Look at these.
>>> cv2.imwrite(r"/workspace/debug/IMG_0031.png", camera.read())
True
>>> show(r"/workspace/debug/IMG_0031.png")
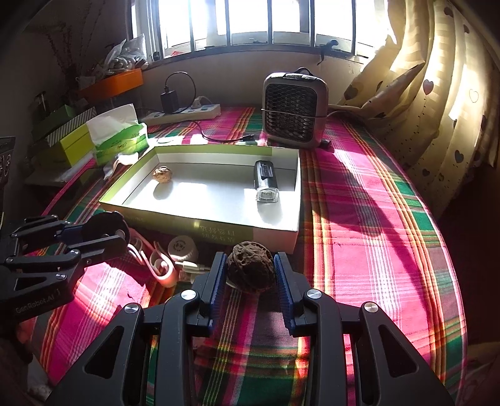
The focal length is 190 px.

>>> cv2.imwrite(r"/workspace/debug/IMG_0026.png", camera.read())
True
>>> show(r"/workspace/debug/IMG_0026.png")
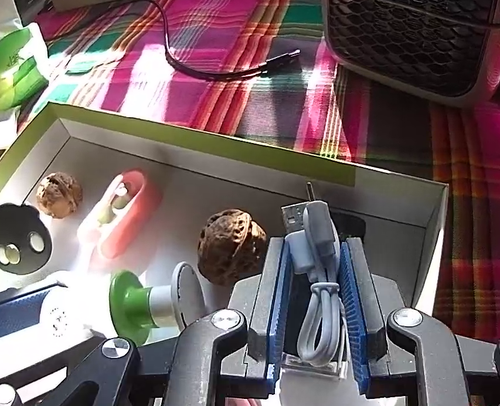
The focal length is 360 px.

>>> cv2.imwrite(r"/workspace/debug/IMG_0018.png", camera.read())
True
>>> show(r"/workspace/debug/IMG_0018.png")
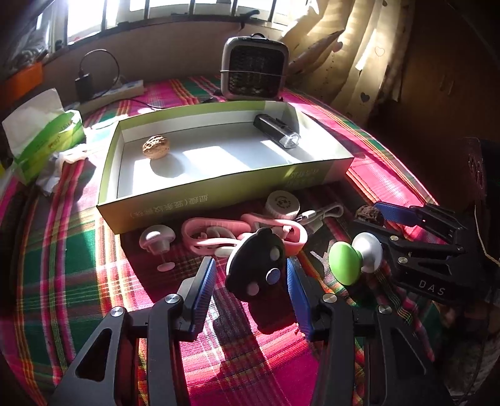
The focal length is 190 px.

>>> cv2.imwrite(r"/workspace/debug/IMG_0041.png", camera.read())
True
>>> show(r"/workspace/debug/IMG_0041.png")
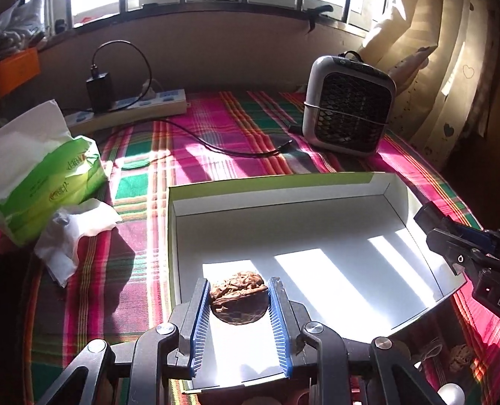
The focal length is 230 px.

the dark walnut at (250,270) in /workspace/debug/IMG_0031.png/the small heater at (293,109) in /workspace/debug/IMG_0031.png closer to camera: The dark walnut.
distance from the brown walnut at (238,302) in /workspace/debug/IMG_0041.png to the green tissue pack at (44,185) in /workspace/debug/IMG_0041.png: 0.227 metres.
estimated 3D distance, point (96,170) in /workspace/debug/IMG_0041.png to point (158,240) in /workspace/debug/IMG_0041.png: 0.111 metres.
